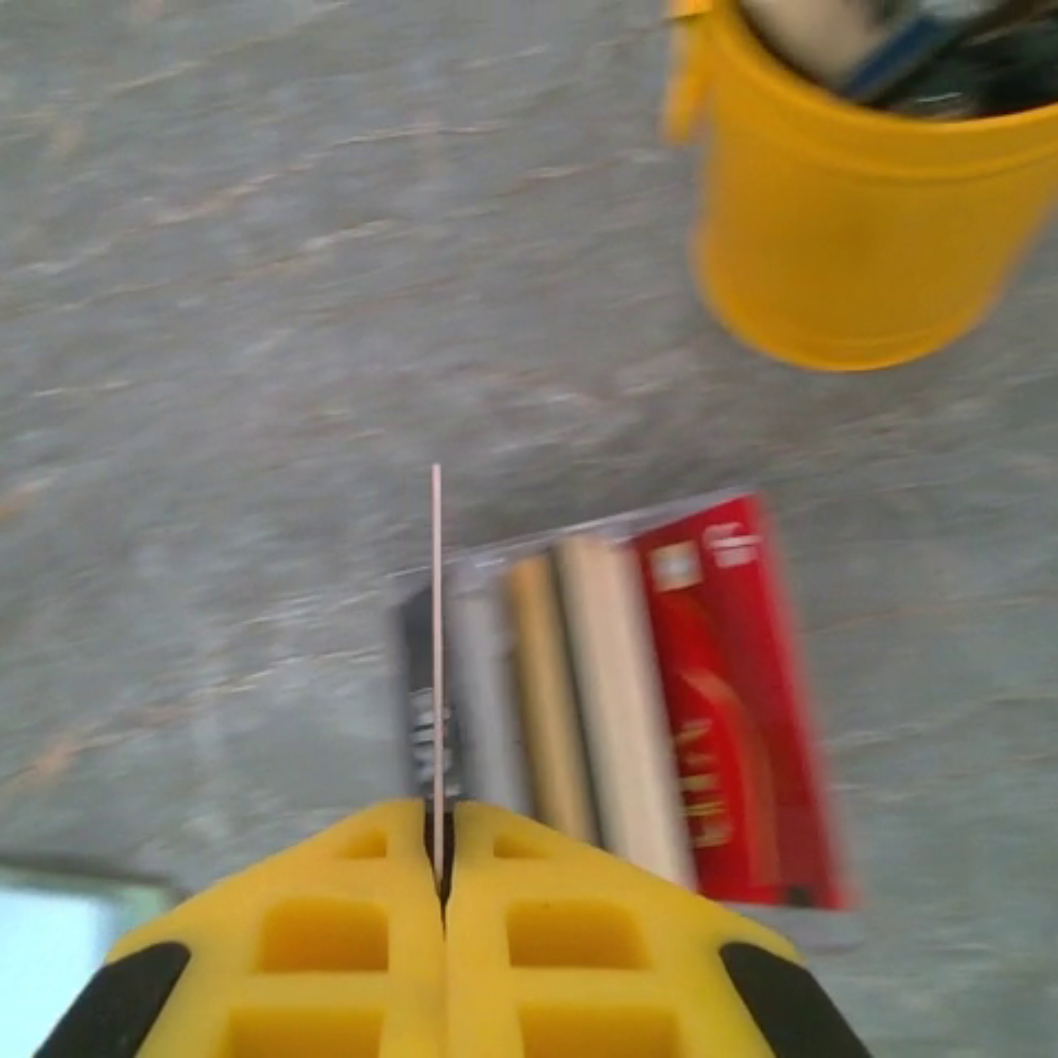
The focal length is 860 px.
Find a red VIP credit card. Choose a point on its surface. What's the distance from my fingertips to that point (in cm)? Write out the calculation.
Where the fingertips would meet: pixel (453, 845), depth ≈ 9.3 cm
Red VIP credit card: pixel (721, 629), depth ≈ 20.2 cm
Ahead = object depth - fingertip depth = 20.2 - 9.3 = 10.9 cm
Right of the fingertips ≈ 6.3 cm
Down from the fingertips ≈ -1.0 cm
Total distance = √(ahead² + right² + down²) = √(10.9² + 6.3² + (-1.0)²) = 12.6 cm
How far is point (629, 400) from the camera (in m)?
0.280
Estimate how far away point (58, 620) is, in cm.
31.6
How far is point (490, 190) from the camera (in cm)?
31.1
